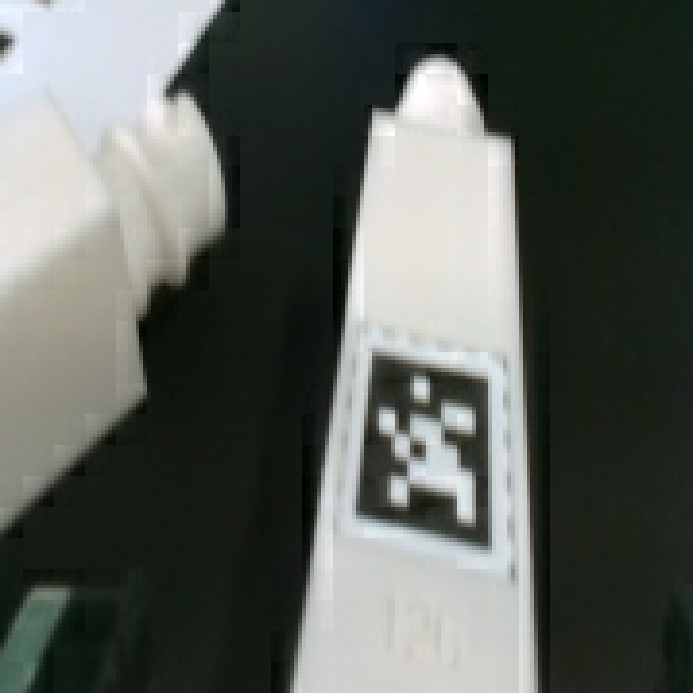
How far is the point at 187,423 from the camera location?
0.132 metres

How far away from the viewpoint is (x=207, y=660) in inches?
4.33

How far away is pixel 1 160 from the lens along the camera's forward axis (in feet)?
0.390

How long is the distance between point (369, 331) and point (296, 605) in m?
0.033

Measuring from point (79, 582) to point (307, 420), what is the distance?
4.7 cm

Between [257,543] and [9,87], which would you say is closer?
[257,543]

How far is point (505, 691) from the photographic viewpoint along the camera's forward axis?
0.076 m

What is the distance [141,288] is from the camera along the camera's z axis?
0.427ft

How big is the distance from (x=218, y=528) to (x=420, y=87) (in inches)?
2.90

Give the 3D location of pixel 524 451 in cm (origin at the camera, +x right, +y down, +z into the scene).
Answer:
(2.7, 0.9, 9.3)

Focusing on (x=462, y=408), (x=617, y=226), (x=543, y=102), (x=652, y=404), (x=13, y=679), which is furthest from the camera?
(x=543, y=102)

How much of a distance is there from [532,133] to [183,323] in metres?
0.107

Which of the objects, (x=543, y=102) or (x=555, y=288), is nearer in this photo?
(x=555, y=288)

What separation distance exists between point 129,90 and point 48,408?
8.3 cm

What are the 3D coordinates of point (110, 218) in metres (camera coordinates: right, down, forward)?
(-0.044, -0.013, 0.115)

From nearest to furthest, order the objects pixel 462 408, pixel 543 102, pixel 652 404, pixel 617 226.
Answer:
pixel 462 408 < pixel 652 404 < pixel 617 226 < pixel 543 102

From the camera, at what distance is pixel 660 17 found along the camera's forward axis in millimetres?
216

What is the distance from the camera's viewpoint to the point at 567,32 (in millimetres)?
209

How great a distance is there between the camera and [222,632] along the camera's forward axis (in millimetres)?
112

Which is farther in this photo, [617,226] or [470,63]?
[470,63]

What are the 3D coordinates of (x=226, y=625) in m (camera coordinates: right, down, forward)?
(-0.022, 0.028, 0.113)

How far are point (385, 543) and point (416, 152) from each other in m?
0.057

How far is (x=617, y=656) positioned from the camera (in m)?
0.112
